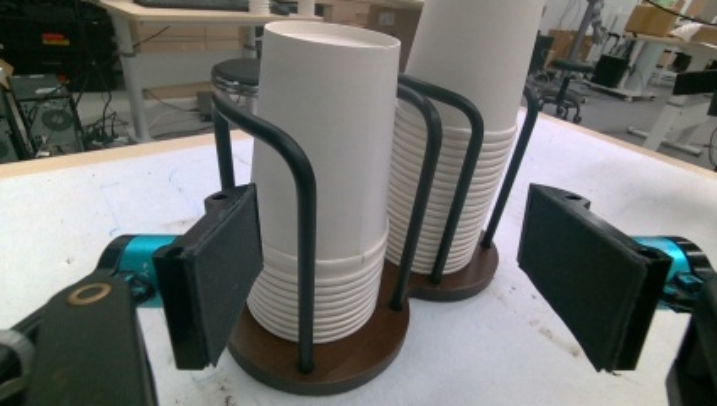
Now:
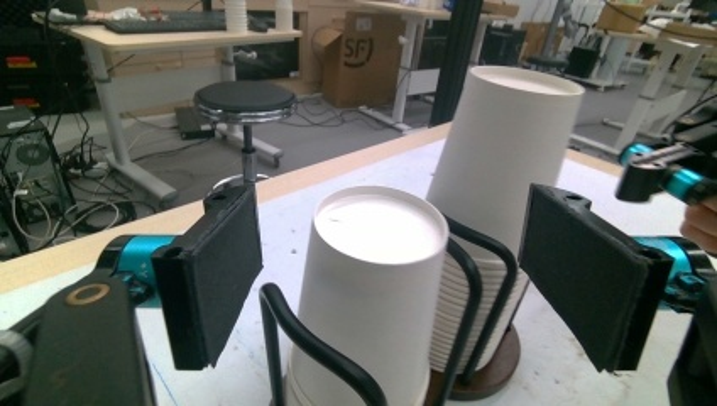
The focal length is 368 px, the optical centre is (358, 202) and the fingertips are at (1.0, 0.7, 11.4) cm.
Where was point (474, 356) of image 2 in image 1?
[441, 250]
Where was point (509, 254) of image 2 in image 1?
[477, 113]
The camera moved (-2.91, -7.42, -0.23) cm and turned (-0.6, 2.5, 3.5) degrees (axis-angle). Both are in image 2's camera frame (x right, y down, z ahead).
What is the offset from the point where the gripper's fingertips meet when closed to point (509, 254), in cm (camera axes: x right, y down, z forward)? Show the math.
Match in image 1: (477, 113)
Lens distortion: small
Without the rotation = (477, 113) rotated by (0.6, -2.5, -3.5) degrees = (454, 104)
Disparity in y = 104 - 254 = -150 px
Pixels from centre = 104 - 202 = -98 px
Depth = (focal length * move down - pixels from centre * move ahead) / disparity = (368 * (-7.42) - (-98) * (-0.23)) / (-150) = (-2730.56 - 22.54) / (-150) = -2753.1 / (-150) = 18.4 cm
Right of the camera = (x - centre x) * depth / focal length = (509 - 358) * 18.4 / 368 = 7.5 cm
Down from the camera = (y - centre y) * depth / focal length = (254 - 202) * 18.4 / 368 = 2.6 cm
Offset = (right, down, depth) - fingertips = (7.5, 2.6, 18.4) - (1.0, 0.7, 11.4) = (6.5, 1.9, 7.0) cm
Between the fingers? no
